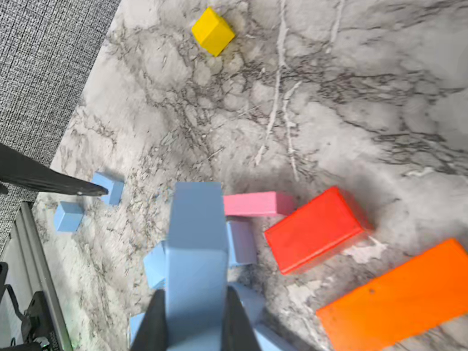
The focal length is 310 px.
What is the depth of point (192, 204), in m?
0.087
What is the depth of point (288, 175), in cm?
25.3
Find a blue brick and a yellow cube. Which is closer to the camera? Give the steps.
Blue brick: pixel (241, 239), depth ≈ 24.6 cm
Yellow cube: pixel (213, 33), depth ≈ 32.2 cm
Comparison: 24.6 < 32.2
Answer: blue brick
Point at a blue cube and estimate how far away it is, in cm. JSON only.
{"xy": [68, 215], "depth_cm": 45.7}
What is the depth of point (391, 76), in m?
0.217
